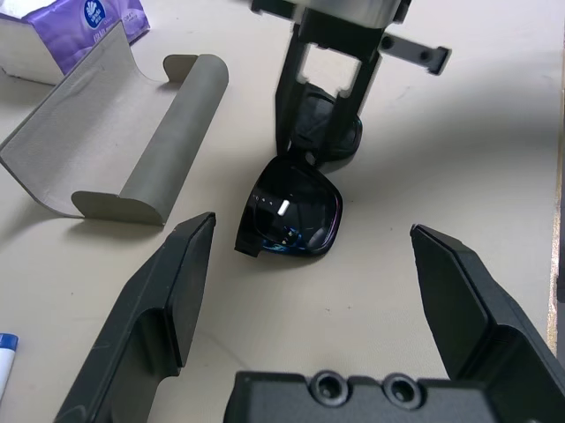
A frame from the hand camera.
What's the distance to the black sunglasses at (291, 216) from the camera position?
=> About 20 cm.
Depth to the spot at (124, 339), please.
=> About 7 cm.
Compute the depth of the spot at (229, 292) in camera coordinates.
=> About 19 cm.
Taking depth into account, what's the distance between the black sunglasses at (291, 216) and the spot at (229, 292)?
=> About 5 cm.
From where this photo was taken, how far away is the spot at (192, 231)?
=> About 11 cm.
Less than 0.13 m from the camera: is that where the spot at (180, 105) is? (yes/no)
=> No.
